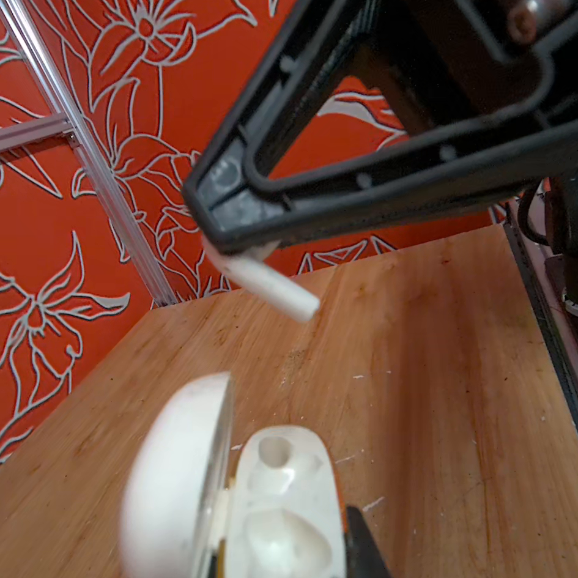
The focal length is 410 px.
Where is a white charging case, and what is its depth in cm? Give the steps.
Position in the image: (273, 518)
Edge pixels: (130, 472), (345, 553)
Span in the image = sqrt((345 - 130)^2 + (553 - 472)^2) = 230 px
Physical span: about 3.8 cm
Depth = focal length * physical span / span in the image = 410 * 3.8 / 230 = 6.8 cm
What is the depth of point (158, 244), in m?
0.937
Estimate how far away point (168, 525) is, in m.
0.064
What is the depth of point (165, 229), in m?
0.911
